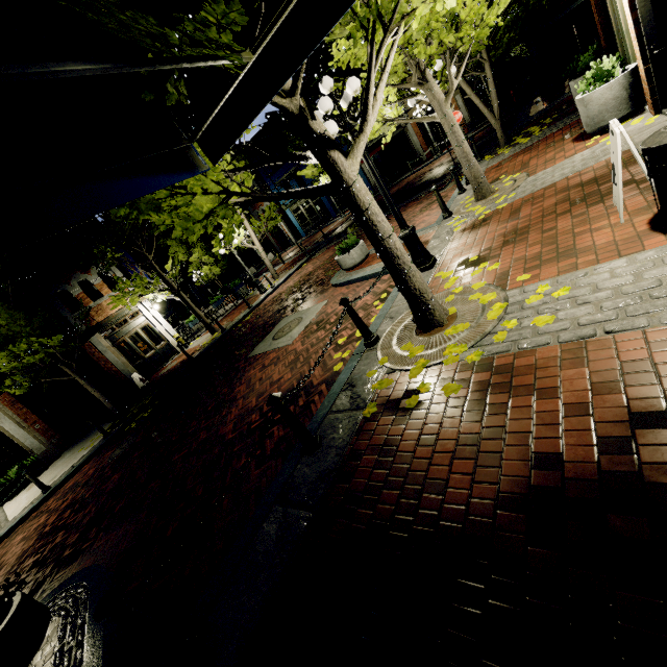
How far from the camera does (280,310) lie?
40.9 feet

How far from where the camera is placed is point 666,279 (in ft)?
9.53

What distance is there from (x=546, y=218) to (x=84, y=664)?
7.95 metres

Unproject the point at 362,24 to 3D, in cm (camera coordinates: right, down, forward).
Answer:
(23, -248, 268)

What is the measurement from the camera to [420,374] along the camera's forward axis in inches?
154

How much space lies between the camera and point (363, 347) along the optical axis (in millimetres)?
5309

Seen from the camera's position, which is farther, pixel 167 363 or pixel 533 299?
pixel 167 363

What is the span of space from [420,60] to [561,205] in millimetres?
4361

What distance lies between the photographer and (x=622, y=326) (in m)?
2.77

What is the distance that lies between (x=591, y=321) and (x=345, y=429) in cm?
264

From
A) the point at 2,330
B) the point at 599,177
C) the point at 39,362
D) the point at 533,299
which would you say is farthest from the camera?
the point at 39,362

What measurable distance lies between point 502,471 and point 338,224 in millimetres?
27214

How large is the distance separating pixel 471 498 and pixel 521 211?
5773 mm

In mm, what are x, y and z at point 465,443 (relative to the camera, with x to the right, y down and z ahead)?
(1094, 912, 2768)

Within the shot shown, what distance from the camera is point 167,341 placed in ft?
58.5

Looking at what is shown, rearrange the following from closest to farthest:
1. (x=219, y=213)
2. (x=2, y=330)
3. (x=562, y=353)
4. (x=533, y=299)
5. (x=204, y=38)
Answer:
(x=204, y=38)
(x=562, y=353)
(x=533, y=299)
(x=219, y=213)
(x=2, y=330)

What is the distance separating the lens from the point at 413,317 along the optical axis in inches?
185

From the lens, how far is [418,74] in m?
7.30

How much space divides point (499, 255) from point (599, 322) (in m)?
2.57

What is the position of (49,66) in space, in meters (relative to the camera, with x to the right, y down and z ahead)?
(-1.17, -1.10, 1.38)

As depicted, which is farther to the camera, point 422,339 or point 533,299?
point 422,339

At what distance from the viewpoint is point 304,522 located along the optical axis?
9.98 ft

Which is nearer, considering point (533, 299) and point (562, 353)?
point (562, 353)
